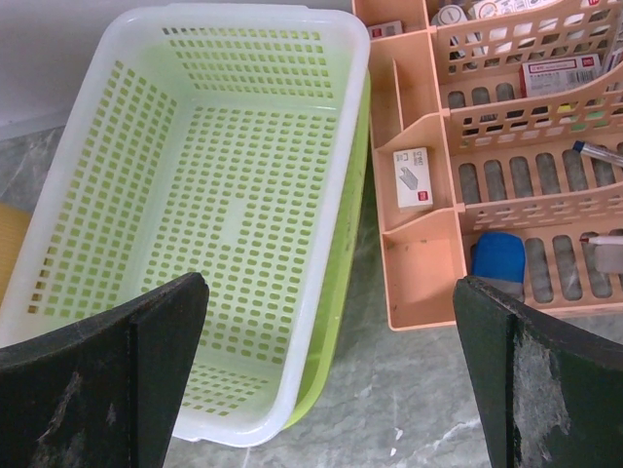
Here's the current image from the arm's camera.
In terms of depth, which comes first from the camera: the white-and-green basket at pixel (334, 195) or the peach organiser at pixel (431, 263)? The white-and-green basket.
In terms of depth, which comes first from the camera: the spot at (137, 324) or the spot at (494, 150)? The spot at (137, 324).
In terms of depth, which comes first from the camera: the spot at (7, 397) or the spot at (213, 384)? The spot at (7, 397).
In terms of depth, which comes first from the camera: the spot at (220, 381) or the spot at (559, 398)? The spot at (559, 398).
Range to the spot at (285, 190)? 43.9cm.
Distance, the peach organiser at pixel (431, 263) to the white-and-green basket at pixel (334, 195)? 13.1cm.
